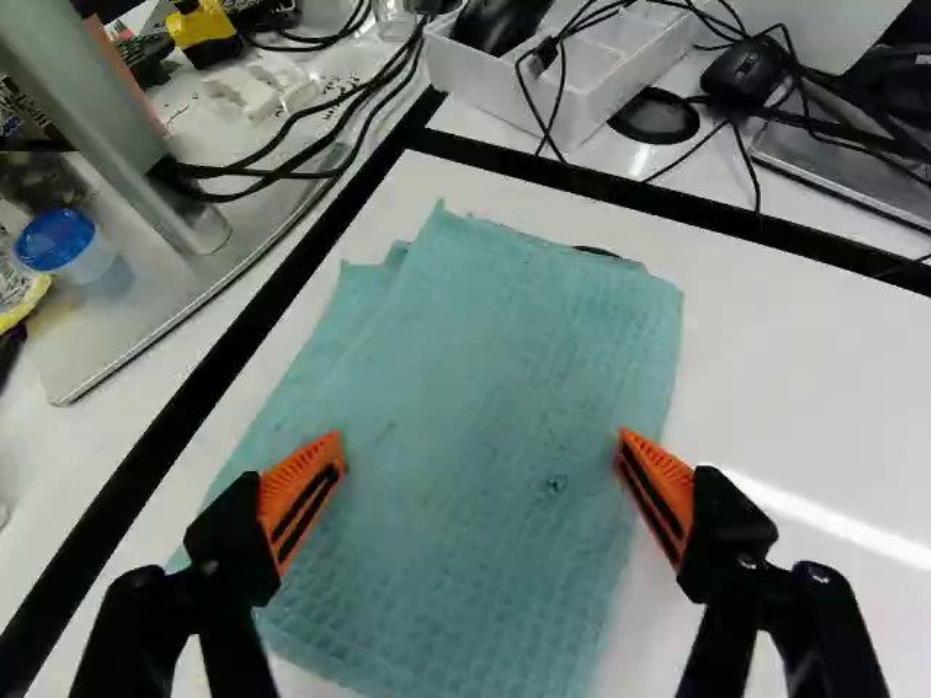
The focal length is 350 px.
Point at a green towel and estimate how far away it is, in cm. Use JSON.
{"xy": [480, 364], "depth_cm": 19.9}
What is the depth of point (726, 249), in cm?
25.8
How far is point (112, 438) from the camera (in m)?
0.24
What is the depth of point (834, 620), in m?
0.09
